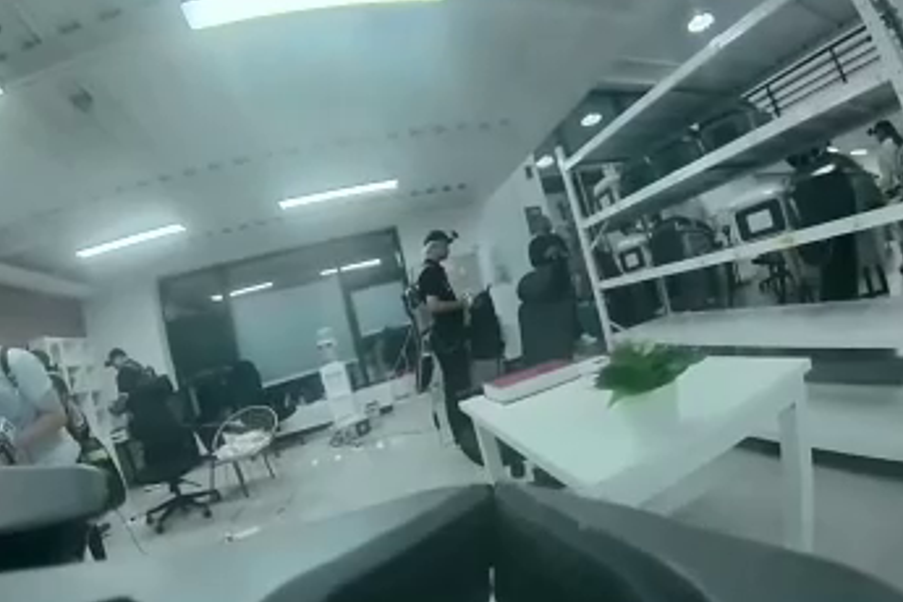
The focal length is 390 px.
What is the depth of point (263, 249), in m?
4.593
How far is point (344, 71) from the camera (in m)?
2.385
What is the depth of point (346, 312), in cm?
492.0
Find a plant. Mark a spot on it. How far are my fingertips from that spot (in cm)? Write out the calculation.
Where the fingertips would meet: at (467, 480), depth: about 10.7 cm
Plant: at (645, 372), depth: about 56.3 cm
Ahead = object depth - fingertip depth = 56.3 - 10.7 = 45.6 cm
Right of the fingertips: about 23.6 cm
Down from the fingertips: about 6.4 cm
Distance = sqrt(ahead^2 + right^2 + down^2) = sqrt(45.6^2 + 23.6^2 + 6.4^2) = 51.7 cm
